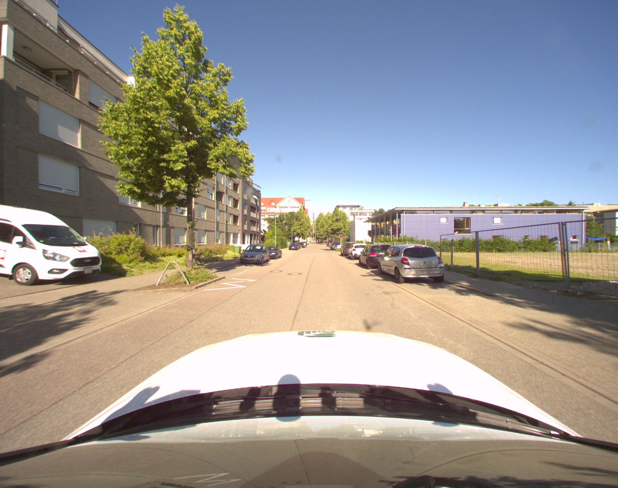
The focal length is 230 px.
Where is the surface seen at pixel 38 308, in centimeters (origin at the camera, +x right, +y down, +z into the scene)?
(-637, 151, 536)

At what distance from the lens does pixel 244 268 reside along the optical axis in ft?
47.6

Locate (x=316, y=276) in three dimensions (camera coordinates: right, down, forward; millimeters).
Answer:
(172, 1562, 10940)

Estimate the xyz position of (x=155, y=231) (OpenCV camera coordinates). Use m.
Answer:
(-14.12, -1.03, 20.73)

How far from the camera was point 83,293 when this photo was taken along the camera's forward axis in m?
6.84

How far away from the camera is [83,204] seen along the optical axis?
1417 cm

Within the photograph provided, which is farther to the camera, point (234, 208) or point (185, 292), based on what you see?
point (234, 208)

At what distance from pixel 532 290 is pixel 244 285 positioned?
31.0ft

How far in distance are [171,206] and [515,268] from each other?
1639 cm

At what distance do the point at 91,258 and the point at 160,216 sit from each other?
13.7 m

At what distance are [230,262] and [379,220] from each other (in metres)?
39.0

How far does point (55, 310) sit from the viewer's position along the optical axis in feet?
17.2

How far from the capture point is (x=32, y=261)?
7298 millimetres

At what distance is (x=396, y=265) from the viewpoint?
900cm

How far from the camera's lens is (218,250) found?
22.4m

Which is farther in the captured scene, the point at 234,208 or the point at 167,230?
the point at 234,208

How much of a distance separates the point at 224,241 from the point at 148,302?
3046cm

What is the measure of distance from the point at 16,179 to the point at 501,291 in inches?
810

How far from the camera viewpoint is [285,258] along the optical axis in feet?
80.3

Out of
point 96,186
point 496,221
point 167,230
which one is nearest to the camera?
point 96,186

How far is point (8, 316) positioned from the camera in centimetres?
479

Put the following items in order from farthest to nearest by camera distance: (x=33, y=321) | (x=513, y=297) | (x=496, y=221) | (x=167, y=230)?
(x=496, y=221) → (x=167, y=230) → (x=513, y=297) → (x=33, y=321)
